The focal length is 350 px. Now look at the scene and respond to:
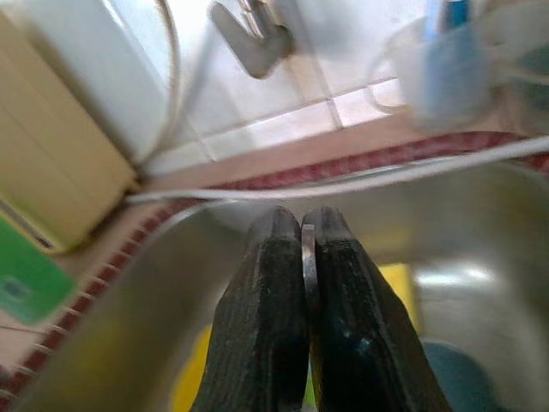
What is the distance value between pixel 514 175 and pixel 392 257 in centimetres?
14.7

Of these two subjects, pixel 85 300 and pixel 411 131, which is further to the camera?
pixel 85 300

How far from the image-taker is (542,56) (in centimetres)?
19.7

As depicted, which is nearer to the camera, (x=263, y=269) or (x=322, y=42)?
(x=263, y=269)

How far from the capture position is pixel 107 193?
45.8cm

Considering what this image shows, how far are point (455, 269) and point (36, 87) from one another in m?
0.502

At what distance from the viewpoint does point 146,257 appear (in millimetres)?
403

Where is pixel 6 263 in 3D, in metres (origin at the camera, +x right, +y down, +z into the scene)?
(-0.248, 0.057, 0.318)

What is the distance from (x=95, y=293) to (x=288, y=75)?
0.305 meters

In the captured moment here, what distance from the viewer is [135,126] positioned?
0.482 m

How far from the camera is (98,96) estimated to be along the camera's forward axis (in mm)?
469

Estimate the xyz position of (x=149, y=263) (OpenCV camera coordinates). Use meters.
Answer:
(-0.147, 0.072, 0.405)

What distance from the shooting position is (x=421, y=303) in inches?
13.37

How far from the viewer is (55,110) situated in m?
0.420

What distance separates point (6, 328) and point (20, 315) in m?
0.050

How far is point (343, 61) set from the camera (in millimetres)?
338

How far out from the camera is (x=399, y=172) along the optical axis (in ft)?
0.936

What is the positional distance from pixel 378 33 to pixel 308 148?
0.131 m

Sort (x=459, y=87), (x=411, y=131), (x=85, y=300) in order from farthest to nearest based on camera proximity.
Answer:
(x=85, y=300) > (x=411, y=131) > (x=459, y=87)

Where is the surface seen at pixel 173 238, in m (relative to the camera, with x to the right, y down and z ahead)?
(-0.121, 0.044, 0.416)

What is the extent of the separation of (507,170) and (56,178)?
0.450m

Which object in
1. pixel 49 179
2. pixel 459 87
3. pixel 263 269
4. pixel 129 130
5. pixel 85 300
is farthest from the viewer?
pixel 129 130
